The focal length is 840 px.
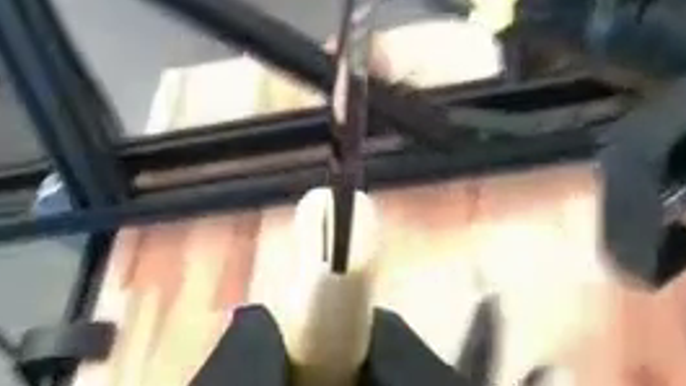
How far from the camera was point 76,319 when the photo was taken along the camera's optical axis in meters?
0.473

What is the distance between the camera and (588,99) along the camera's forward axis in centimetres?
51.8

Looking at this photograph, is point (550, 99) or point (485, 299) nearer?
point (485, 299)

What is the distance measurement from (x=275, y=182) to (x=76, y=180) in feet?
0.407

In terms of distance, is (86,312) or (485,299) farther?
(86,312)

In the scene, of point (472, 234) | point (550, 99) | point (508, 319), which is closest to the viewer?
point (508, 319)

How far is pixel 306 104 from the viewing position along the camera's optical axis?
585mm

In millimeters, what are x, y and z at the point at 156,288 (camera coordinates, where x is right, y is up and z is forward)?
(-110, -56, 485)

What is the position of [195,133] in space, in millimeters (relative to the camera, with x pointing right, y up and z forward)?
(-101, 40, 561)

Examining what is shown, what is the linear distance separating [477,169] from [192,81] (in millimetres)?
256

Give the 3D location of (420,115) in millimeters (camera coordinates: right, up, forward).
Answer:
(42, 44, 481)

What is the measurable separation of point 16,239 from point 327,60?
24.6 centimetres

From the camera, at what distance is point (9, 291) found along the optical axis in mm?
509

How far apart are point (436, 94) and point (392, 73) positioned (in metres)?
0.074

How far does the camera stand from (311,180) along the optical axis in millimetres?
511

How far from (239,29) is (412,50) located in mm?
202

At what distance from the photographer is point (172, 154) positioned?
55.3cm

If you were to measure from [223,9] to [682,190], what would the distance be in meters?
0.267

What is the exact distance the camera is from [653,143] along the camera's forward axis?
231 mm

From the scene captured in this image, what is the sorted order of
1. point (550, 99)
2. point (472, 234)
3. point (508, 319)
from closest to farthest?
point (508, 319) → point (472, 234) → point (550, 99)

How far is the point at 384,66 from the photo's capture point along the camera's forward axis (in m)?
0.609

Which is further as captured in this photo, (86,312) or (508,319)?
(86,312)

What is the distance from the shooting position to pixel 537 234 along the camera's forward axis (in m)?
0.462
